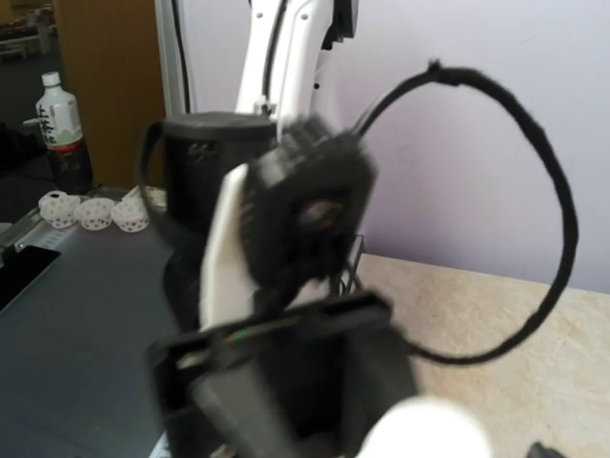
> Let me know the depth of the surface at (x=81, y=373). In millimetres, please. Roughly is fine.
523 millimetres
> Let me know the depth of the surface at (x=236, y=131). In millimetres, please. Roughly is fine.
214 millimetres
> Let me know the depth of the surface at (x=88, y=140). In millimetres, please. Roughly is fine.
1501 millimetres
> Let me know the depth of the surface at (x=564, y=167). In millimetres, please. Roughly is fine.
619 millimetres
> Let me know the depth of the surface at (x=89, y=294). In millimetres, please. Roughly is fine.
640 millimetres
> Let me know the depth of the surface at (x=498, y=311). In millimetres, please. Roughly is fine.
621 millimetres
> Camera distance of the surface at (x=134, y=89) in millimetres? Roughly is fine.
1350 millimetres
